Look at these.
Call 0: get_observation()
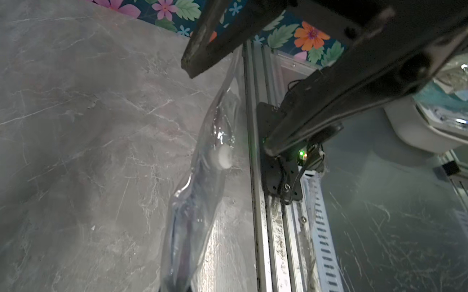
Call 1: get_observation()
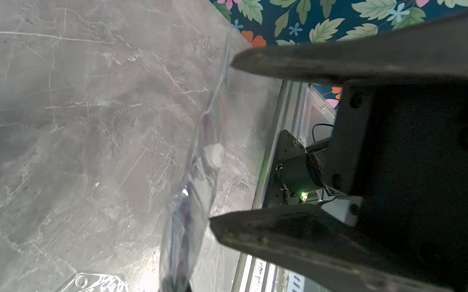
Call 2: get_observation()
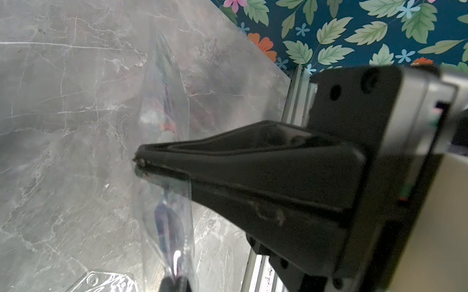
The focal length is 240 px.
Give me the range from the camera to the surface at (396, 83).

84 mm.

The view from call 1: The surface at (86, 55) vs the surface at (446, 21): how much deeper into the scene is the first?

221 mm.

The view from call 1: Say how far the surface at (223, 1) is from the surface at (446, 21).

610 mm.

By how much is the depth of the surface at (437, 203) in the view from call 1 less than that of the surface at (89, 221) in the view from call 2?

146 mm.

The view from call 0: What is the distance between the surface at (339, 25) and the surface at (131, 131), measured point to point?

321 mm.

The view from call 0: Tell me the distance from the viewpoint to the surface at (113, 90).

397 mm.

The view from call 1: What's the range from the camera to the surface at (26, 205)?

202 mm.

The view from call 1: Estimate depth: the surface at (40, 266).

196 mm.

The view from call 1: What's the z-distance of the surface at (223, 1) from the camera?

602 mm.

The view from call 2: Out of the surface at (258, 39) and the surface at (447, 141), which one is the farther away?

The surface at (258, 39).

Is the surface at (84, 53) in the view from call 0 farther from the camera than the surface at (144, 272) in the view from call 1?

Yes.

